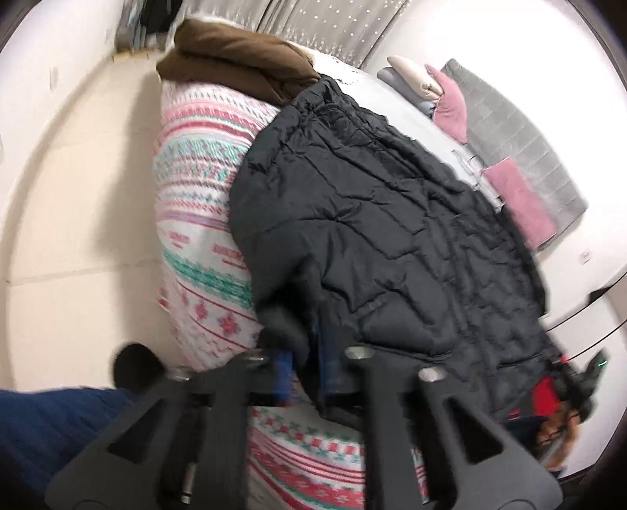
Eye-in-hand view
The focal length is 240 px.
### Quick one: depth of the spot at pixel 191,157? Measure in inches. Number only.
8.3

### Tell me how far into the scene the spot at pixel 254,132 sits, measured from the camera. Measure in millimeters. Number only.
258

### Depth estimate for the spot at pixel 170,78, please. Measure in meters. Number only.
0.260

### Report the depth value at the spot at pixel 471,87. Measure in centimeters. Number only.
144.1

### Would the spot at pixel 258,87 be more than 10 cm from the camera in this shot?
yes

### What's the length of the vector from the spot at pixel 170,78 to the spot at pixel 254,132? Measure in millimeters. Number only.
199

